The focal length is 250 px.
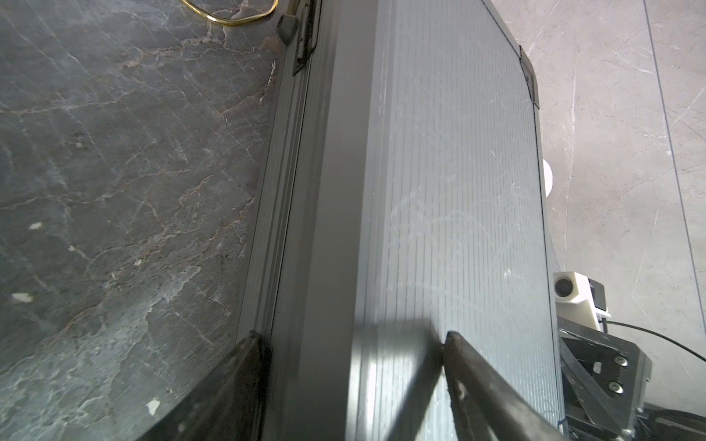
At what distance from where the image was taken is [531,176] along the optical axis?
0.180 metres

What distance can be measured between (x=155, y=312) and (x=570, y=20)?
26.40 inches

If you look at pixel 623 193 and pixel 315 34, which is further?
pixel 623 193

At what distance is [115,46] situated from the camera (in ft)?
0.409

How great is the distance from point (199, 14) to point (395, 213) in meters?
0.172

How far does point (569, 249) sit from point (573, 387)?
19.94 inches

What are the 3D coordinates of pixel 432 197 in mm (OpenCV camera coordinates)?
(32, -6, 98)

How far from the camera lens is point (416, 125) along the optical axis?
9.7 cm

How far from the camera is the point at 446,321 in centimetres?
9.3

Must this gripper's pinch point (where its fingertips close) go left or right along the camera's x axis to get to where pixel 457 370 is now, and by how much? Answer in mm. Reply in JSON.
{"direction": "right", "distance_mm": 33}

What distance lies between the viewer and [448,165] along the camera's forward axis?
0.109 metres

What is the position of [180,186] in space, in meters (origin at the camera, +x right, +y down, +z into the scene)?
(-0.093, -0.014, 0.134)

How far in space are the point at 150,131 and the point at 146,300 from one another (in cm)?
8.1

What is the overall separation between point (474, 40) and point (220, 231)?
18.0 cm

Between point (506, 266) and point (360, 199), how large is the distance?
106 millimetres

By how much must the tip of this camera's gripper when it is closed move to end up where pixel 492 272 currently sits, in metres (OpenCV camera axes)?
(0.070, -0.023, 0.028)

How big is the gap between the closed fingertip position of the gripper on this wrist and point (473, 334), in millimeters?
53

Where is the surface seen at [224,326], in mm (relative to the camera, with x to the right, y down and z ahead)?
(-71, 59, 138)

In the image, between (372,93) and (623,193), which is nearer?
(372,93)

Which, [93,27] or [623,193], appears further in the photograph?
[623,193]

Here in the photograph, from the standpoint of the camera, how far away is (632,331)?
54.3 cm

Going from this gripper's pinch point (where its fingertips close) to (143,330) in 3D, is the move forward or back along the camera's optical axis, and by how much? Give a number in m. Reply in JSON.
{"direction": "forward", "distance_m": 0.022}

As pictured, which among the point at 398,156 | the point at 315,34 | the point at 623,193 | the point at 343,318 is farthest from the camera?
the point at 623,193

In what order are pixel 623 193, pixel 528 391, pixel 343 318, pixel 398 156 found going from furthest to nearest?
pixel 623 193
pixel 528 391
pixel 398 156
pixel 343 318

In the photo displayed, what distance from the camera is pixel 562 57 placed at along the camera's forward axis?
0.451 m

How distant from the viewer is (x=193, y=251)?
13.4 centimetres

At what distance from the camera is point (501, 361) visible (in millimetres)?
117
